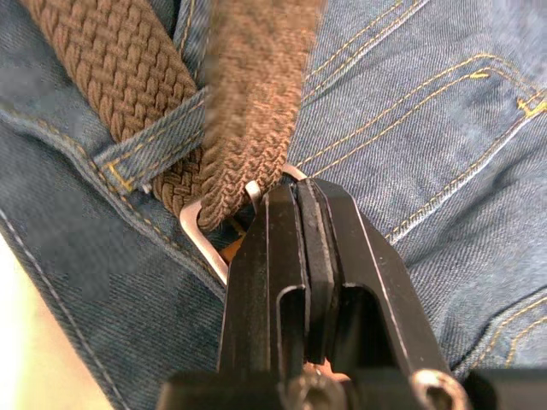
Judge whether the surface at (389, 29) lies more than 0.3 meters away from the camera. nope
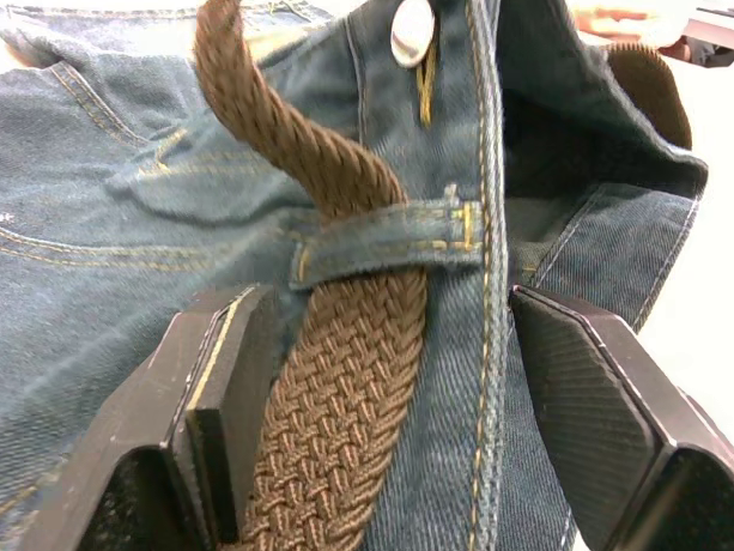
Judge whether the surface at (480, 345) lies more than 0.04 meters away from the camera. yep
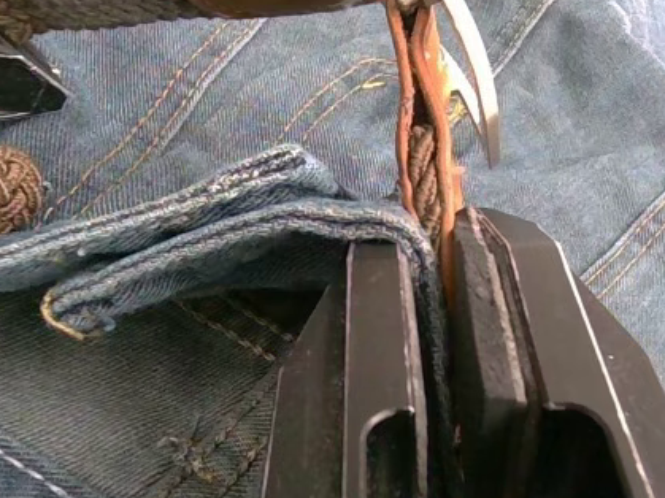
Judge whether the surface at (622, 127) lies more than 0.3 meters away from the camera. nope
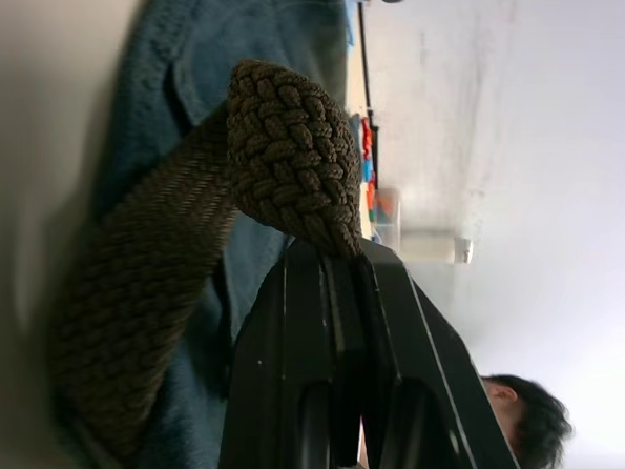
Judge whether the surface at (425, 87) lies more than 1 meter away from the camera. nope
